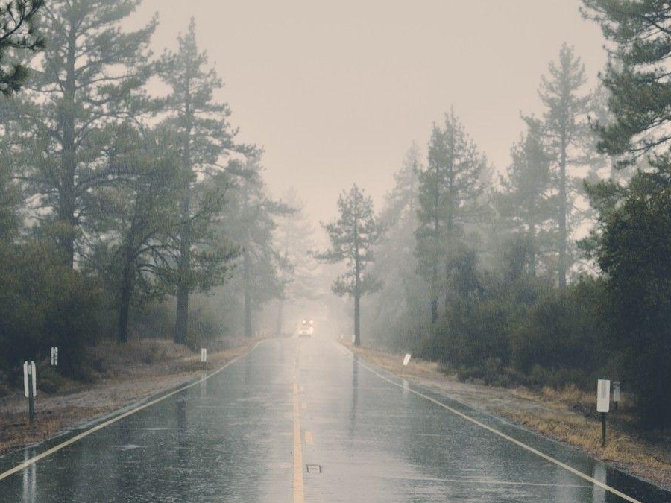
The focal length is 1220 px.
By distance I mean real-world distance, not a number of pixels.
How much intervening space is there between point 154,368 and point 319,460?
32.3 meters

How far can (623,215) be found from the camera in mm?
26434

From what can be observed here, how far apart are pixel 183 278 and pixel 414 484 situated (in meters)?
42.0

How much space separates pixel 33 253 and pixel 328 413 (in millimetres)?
15962

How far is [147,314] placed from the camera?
61.8 meters

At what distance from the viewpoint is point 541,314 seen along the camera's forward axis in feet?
146

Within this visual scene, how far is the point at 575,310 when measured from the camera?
41.3 metres

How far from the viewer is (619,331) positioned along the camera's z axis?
26.5m

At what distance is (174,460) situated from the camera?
728 inches

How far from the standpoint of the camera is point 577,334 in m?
41.4

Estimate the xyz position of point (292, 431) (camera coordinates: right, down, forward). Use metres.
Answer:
(-0.91, 3.44, 23.40)

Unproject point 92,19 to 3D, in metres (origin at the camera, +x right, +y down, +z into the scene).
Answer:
(-11.17, -10.56, 54.42)

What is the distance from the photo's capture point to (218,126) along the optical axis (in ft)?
221

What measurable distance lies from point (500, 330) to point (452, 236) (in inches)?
1187

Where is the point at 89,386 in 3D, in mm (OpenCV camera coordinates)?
(-7621, 4099, 36913)

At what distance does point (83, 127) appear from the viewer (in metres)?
54.5
